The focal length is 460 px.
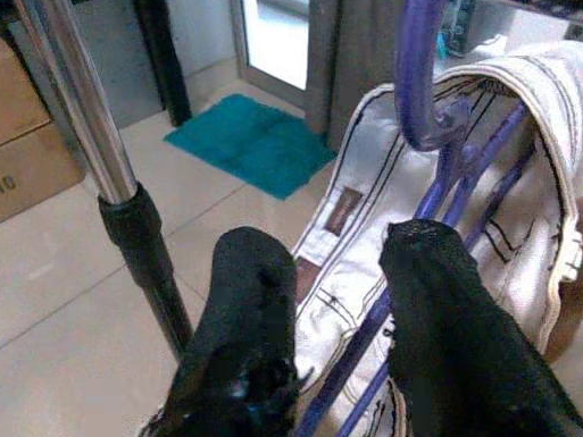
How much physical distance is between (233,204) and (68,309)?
0.457 meters

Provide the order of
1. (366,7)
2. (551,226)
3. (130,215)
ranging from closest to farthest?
(551,226), (130,215), (366,7)

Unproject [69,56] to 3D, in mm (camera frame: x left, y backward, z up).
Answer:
(97, -201, 71)

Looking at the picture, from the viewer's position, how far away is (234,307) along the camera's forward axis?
73 millimetres

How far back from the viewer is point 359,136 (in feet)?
0.791

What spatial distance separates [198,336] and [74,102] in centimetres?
18.1

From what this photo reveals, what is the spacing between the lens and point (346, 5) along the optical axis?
92.7 cm

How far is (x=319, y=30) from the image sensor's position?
3.292 feet

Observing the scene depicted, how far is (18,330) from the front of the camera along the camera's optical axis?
39.46 inches

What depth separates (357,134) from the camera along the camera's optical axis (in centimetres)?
24.2

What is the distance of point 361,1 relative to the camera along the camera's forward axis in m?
0.901

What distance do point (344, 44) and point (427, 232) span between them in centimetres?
97.8

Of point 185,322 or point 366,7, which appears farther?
point 366,7

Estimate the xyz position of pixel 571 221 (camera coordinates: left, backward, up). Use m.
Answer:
(-0.106, -0.170, -0.001)

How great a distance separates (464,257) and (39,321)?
1115mm

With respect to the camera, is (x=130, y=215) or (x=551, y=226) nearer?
(x=551, y=226)

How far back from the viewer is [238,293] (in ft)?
0.248

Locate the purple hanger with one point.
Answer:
[423,78]
